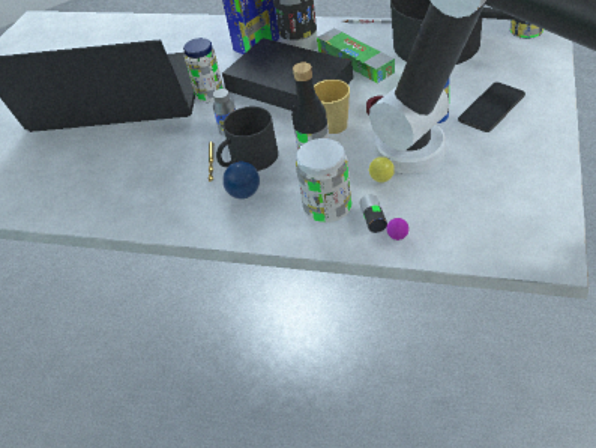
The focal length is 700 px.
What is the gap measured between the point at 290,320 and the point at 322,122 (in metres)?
0.92

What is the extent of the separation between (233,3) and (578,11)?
0.86m

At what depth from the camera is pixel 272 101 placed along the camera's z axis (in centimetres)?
145.6

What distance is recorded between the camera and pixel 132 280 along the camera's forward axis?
2.18m

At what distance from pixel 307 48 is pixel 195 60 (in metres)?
0.28

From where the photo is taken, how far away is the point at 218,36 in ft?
5.53

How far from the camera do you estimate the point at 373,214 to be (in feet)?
3.82

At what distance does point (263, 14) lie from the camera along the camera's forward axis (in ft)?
5.14

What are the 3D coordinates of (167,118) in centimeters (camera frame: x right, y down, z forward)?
(-27.4, -22.2, 147.5)

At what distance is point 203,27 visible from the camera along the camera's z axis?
1.73 m

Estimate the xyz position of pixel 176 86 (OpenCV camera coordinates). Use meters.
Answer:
(-0.240, -0.271, 1.386)

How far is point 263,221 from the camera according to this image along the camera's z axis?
1.23 metres

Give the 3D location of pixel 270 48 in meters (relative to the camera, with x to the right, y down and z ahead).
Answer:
(-0.060, -0.385, 1.531)

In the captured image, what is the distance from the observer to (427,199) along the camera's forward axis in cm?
121.9

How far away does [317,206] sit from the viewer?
3.866ft
